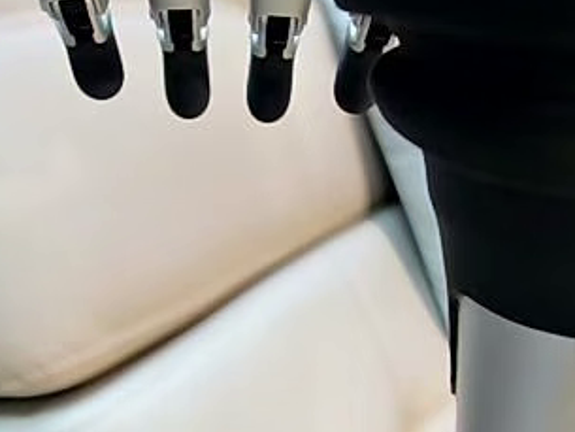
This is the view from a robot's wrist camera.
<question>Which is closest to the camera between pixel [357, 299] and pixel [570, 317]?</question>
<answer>pixel [570, 317]</answer>
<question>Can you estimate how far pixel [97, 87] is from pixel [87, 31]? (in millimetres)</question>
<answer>around 25 mm</answer>
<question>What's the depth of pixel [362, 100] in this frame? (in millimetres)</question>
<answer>around 175 mm</answer>
